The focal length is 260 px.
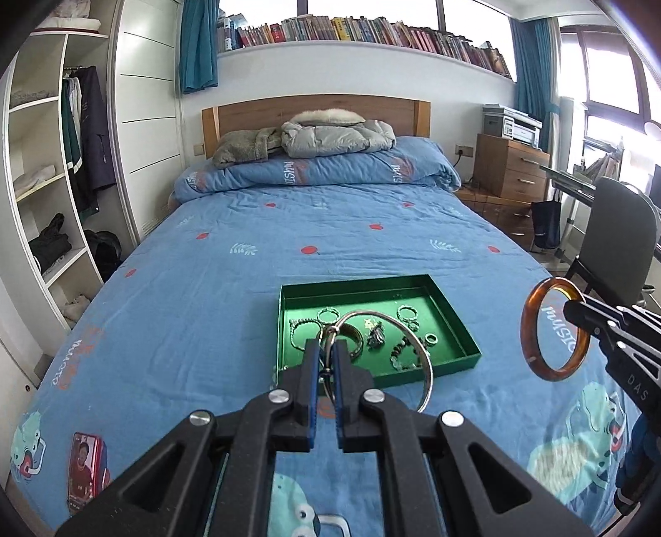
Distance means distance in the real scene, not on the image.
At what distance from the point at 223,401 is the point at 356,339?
22.3cm

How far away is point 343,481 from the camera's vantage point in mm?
215

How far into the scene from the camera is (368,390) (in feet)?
0.26

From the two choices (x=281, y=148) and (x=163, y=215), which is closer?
(x=281, y=148)

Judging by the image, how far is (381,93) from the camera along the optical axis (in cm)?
142.6

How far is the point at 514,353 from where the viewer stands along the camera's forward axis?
0.35 metres

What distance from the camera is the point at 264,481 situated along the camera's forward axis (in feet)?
0.13

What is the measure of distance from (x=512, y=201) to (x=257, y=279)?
177.9cm

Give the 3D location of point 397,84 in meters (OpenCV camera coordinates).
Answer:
(0.462, -1.272, 1.384)

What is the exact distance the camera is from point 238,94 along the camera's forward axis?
136.7 centimetres

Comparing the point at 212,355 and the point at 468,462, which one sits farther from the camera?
the point at 212,355

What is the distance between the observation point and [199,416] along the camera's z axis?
0.06 m

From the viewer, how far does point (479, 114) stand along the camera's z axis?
4.838 feet

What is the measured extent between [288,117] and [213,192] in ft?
2.40

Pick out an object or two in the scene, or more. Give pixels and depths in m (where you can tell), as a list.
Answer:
- chair (617,244)
- red phone (86,464)
- thin silver bangle (427,365)
- amber-brown bangle (529,331)
- green tray (450,323): 0.410 m

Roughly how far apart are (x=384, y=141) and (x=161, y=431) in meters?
1.42

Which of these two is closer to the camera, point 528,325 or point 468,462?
point 468,462

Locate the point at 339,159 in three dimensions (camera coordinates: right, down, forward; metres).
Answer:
(0.046, -0.544, 1.198)
